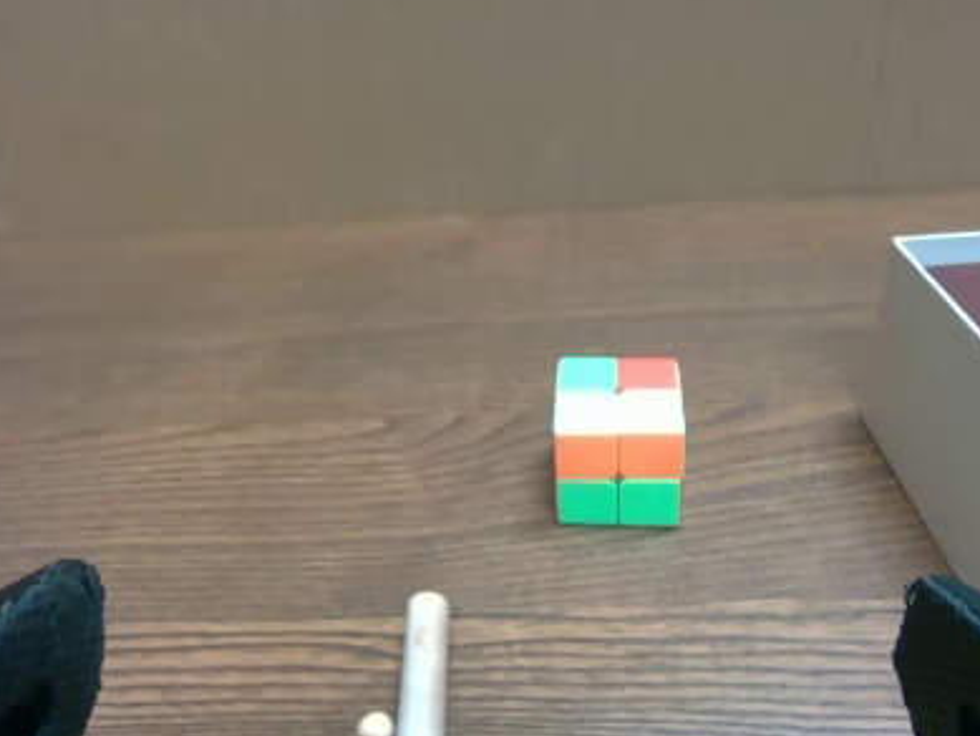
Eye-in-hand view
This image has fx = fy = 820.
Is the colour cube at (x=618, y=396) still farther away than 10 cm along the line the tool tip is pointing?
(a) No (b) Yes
b
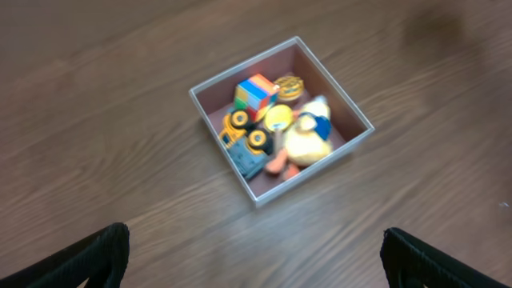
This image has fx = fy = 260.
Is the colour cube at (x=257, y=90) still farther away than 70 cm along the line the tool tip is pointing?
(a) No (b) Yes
a
